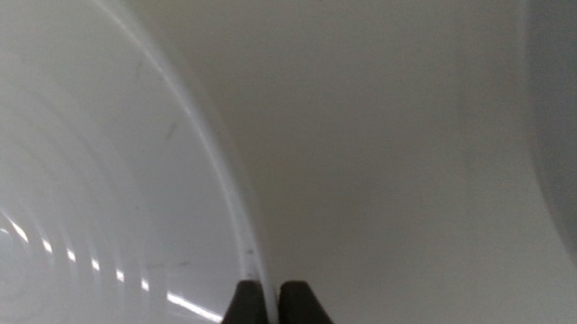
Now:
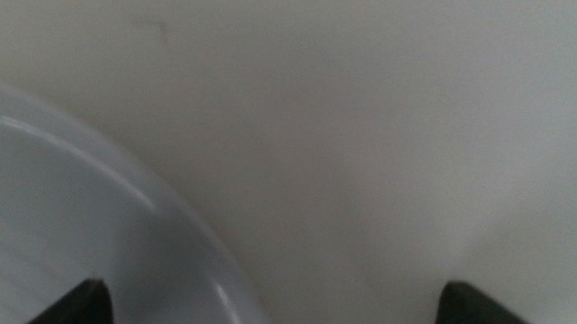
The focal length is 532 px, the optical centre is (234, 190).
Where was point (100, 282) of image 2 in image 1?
moved
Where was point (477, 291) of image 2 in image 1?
on the gripper
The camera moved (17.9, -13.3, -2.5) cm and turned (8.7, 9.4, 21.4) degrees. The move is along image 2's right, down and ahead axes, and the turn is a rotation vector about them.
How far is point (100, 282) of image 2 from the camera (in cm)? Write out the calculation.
Same point in image 1: it moved, so can't triangulate
Estimated depth ≈ 12.3 cm
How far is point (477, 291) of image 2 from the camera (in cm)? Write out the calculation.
Same point in image 1: it moves with the camera, so can't triangulate
Estimated depth ≈ 11.4 cm
